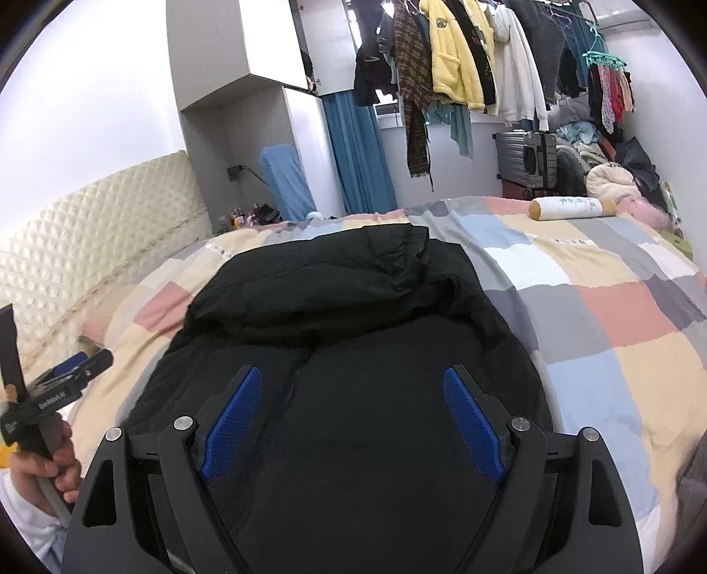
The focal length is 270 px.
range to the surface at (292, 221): 1.20 m.
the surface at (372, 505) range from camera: 0.17 m.
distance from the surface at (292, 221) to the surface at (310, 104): 0.99 m.
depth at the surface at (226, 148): 1.33 m.
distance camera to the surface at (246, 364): 0.35 m.
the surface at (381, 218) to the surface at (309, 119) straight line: 1.11 m.
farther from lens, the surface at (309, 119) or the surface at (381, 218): The surface at (309, 119).
